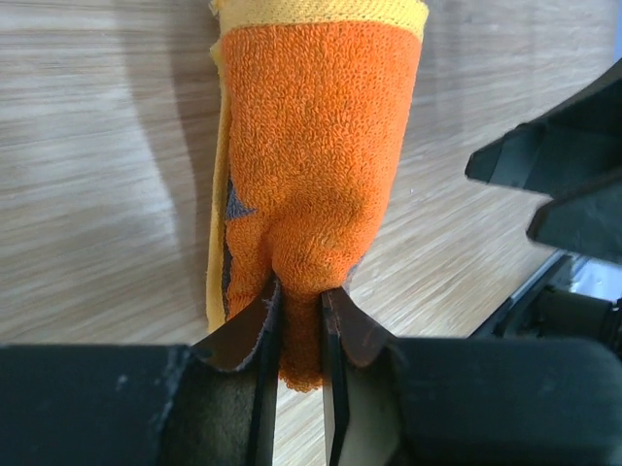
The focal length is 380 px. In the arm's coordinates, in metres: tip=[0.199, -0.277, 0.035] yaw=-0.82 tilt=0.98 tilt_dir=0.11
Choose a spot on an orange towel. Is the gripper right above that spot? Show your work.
Orange towel: pixel (318, 73)
Where the gripper would land: (262, 269)
Offset right in the image ≈ -0.019 m, after correcting for the viewing angle (in raw pixels, the point is right of the landing spot)
Offset up in the image ≈ 0.069 m
Image right, in the arm's axes = (cos(yaw), sin(yaw)) = (cos(-0.82), sin(-0.82)) = (0.682, -0.731)
Image up, in the arm's axes = (-sin(yaw), cos(yaw)) = (0.731, 0.682)
Move = offset right * image right + offset up * image up = -0.019 * (0.682, -0.731) + 0.069 * (0.731, 0.682) = (0.037, 0.061) m
Goal = tip + move = (0.199, -0.277) + (0.037, 0.061) = (0.236, -0.216) m
Length of the move = sqrt(0.037^2 + 0.061^2) = 0.071 m
Lined up (within 0.02 m)? 0.071 >= 0.02, so no
